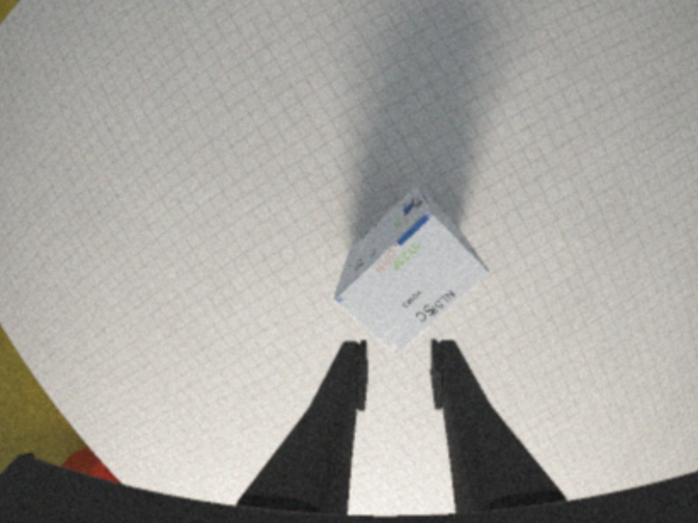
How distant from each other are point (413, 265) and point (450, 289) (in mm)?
22

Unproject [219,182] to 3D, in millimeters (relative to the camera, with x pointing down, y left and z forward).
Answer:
(-55, 92, 301)

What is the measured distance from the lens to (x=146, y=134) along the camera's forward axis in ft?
0.969

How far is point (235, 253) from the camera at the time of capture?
31.6cm

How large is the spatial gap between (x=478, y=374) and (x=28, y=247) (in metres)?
0.410

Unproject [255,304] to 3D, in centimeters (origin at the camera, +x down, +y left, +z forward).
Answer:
(3.3, 7.0, 32.6)

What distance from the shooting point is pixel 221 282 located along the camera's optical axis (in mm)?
323

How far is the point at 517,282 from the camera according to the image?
0.303 metres

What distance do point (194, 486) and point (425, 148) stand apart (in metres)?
0.388

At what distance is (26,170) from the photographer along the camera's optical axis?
1.027 ft

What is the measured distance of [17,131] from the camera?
0.996 feet

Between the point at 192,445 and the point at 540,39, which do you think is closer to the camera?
the point at 540,39

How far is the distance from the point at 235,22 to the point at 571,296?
31.6cm

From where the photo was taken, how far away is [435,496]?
1.219 feet

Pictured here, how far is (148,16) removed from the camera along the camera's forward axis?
0.883 feet
